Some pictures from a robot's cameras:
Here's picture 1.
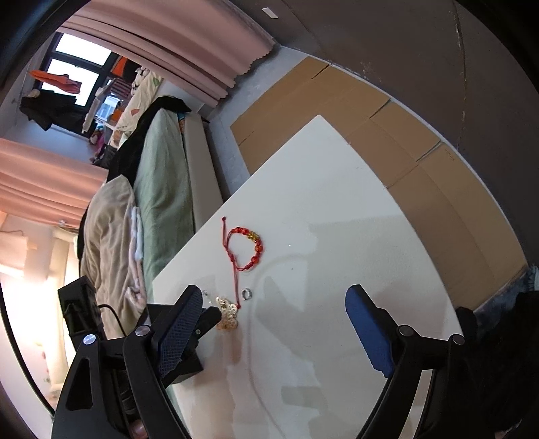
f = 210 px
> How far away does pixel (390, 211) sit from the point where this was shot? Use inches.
5 in.
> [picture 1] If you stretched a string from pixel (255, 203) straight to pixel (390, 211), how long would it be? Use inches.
6 in.
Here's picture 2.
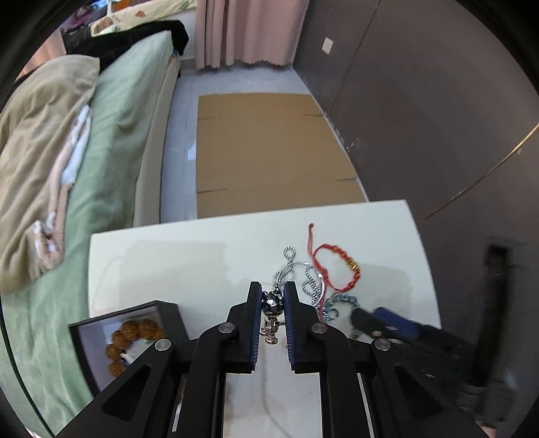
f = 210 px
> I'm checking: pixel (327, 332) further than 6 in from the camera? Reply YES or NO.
NO.
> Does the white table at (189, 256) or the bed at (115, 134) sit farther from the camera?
The bed.
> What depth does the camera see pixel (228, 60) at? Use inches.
39 in.
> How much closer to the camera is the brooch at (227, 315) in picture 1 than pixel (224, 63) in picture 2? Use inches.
33 in.
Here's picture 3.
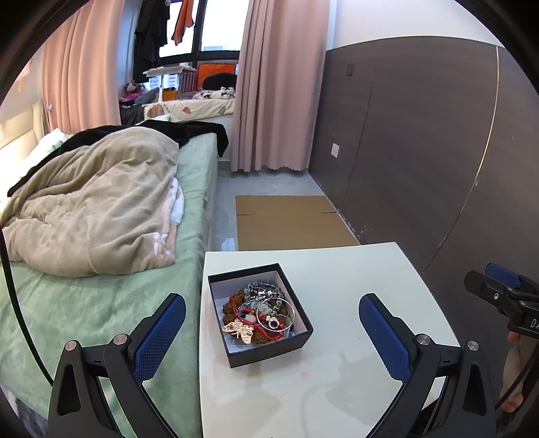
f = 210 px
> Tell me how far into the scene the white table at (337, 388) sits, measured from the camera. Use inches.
8 in.
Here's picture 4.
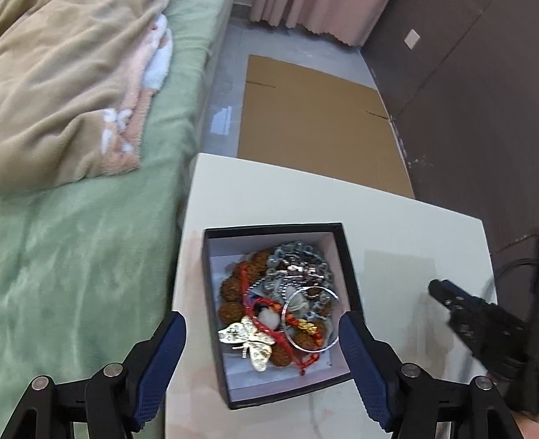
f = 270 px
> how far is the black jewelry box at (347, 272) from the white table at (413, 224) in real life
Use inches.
7 in.
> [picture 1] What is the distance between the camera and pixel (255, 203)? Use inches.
9 in.
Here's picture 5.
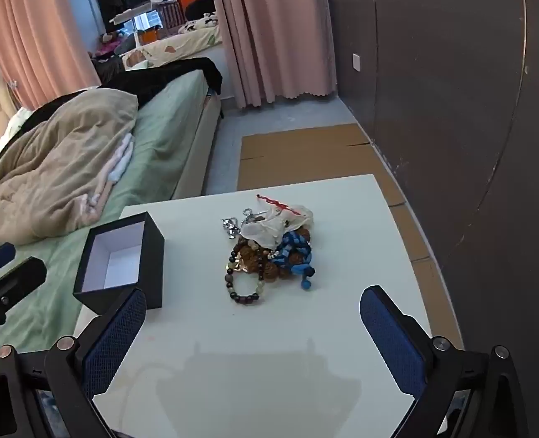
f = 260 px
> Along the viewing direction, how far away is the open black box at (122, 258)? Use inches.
13 in.
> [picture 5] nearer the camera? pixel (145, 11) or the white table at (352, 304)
The white table at (352, 304).
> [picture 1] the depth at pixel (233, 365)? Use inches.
8 in.
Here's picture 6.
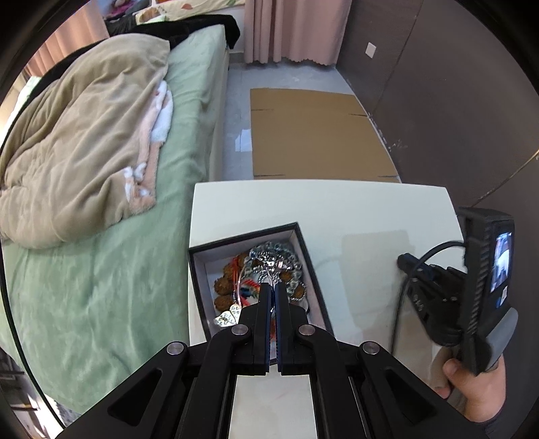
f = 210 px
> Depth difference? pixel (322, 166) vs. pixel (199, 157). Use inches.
19 in.
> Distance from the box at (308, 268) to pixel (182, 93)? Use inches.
18 in.
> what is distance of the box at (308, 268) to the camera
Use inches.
7 in.
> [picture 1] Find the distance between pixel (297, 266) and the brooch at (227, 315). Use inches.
4 in.
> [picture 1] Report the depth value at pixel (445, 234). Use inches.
16 in.
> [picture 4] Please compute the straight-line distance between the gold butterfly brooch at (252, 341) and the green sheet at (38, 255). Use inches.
8 in.
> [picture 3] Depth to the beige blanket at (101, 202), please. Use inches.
14 in.
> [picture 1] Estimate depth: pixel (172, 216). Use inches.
23 in.
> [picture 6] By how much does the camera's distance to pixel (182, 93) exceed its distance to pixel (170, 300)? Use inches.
5 in.
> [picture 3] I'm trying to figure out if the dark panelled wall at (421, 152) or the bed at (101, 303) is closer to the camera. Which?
The bed.
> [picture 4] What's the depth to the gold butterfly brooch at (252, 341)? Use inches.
7 in.
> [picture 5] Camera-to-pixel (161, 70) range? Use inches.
41 in.
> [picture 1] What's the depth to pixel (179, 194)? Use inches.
26 in.
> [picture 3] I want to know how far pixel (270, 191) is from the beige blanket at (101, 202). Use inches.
49 in.
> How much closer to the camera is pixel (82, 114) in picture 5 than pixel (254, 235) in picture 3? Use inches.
22 in.
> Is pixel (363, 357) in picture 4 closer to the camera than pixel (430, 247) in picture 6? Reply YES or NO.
YES.
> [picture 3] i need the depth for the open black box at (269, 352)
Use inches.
9 in.
